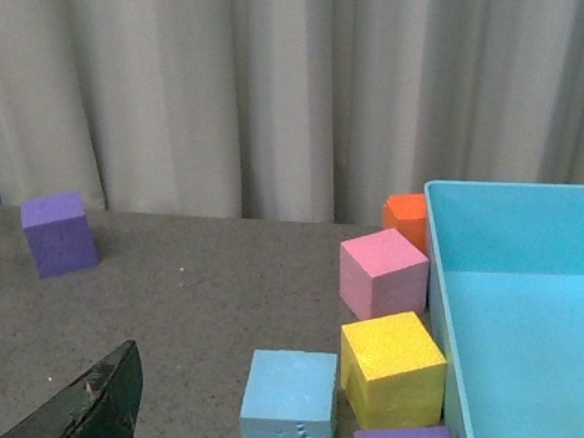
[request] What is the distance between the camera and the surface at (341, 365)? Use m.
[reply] Roughly 0.463 m.
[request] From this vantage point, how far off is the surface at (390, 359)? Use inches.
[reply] It's roughly 16.1 in from the lens.
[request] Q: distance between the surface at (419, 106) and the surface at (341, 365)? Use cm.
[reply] That's roughly 30.9 cm.
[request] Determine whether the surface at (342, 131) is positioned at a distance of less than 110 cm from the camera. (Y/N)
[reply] Y
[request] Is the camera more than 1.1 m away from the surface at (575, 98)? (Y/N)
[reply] N
